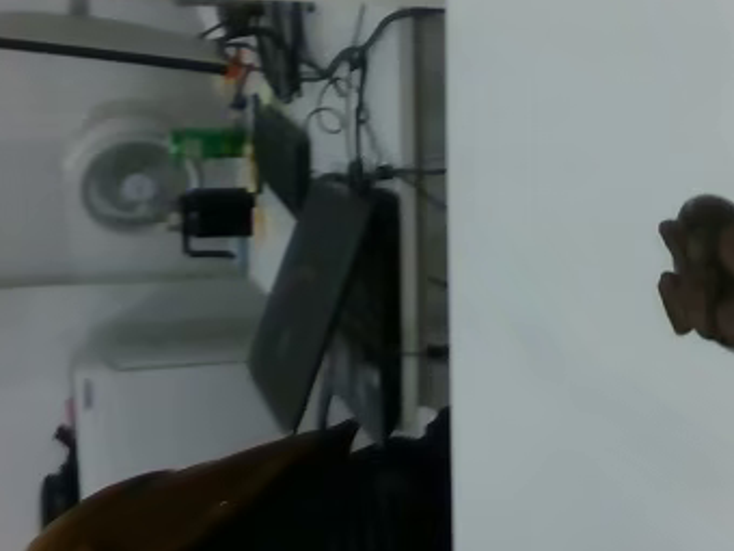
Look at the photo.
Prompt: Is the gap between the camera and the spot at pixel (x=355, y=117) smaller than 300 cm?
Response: Yes

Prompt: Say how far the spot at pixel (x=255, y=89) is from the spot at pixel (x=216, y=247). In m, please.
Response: Roughly 0.362 m in a straight line.

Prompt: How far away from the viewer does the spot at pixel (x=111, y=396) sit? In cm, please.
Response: Depth: 314.6 cm.

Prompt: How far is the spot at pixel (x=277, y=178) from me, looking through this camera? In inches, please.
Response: Its depth is about 82.1 in.

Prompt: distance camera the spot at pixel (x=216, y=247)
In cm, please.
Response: It's about 256.5 cm away.

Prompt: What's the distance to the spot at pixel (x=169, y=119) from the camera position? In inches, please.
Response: Depth: 124.7 in.

